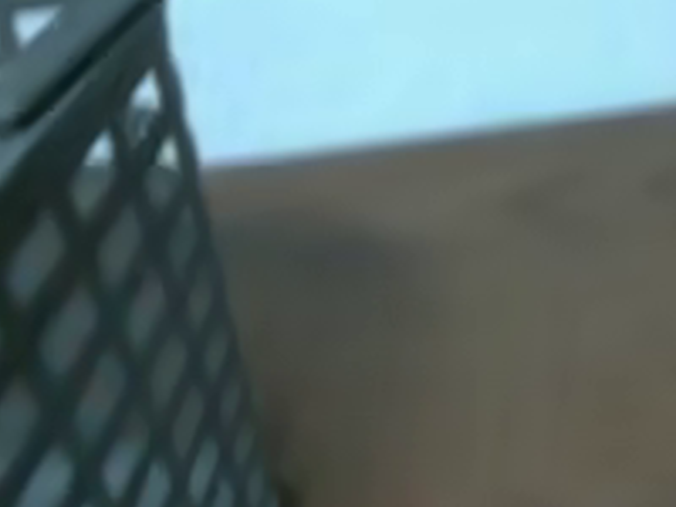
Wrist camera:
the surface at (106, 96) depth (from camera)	30.4 cm
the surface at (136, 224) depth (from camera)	34.2 cm
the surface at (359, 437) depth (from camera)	55.5 cm
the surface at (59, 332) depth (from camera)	30.0 cm
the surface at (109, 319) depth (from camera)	32.3 cm
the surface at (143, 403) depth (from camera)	34.3 cm
